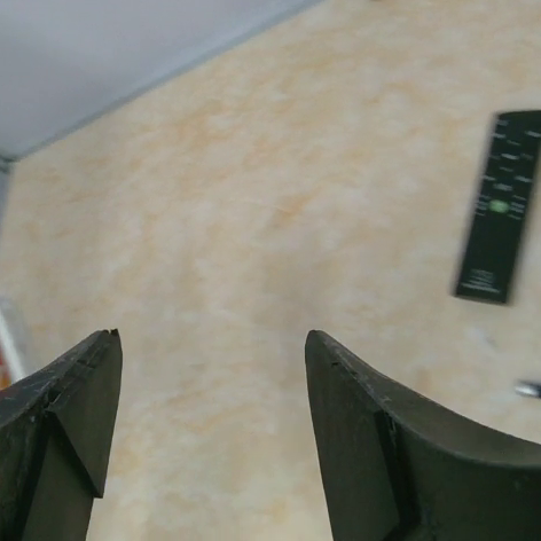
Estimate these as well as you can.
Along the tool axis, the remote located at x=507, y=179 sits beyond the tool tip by 20.7 centimetres.
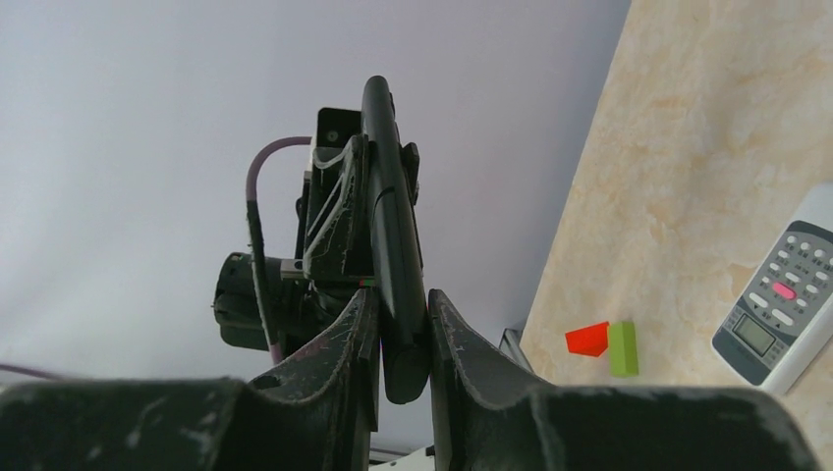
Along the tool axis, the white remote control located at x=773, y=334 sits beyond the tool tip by 4.2 centimetres.
